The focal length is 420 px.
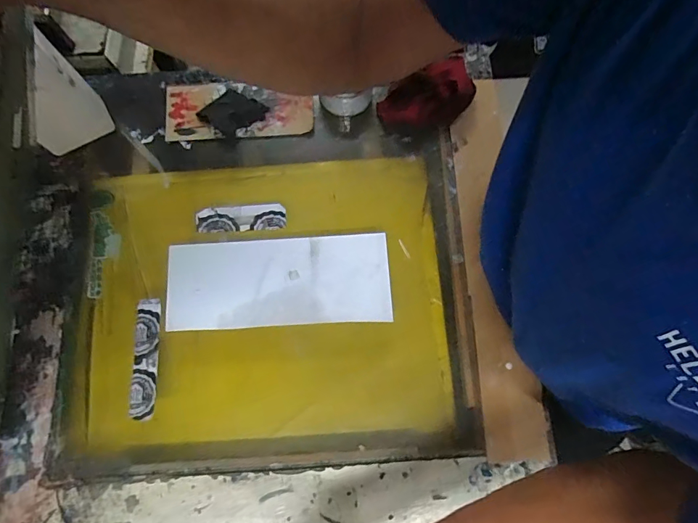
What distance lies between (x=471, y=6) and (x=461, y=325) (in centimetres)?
37.2

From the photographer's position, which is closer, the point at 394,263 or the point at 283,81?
the point at 283,81

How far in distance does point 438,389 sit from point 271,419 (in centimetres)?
22.6

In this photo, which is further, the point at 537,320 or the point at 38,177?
the point at 38,177

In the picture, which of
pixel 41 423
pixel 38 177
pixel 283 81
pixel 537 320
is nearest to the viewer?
pixel 283 81

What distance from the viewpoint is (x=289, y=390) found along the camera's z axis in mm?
570

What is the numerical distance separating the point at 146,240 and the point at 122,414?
241mm

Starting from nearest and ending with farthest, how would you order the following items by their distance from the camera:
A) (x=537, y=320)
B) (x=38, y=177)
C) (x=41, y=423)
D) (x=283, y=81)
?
1. (x=283, y=81)
2. (x=537, y=320)
3. (x=41, y=423)
4. (x=38, y=177)

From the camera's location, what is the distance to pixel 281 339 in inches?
23.16

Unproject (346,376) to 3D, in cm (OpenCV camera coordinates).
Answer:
(-0.4, 15.8, 58.0)

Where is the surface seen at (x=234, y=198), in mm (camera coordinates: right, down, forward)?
(-172, -95, 631)

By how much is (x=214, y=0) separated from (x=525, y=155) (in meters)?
0.24

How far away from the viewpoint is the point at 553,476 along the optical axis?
14.76 inches

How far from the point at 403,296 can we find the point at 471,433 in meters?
0.20

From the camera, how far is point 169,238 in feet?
2.03

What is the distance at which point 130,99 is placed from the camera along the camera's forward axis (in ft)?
2.01

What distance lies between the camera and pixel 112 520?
0.49 metres

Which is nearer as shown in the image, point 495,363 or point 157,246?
point 495,363

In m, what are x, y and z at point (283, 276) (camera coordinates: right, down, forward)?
(-0.088, 0.021, 0.565)

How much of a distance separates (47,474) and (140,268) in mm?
267

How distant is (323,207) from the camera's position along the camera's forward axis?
0.61 meters

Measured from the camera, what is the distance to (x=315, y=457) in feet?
1.69

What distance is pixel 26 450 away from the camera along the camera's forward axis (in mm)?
505
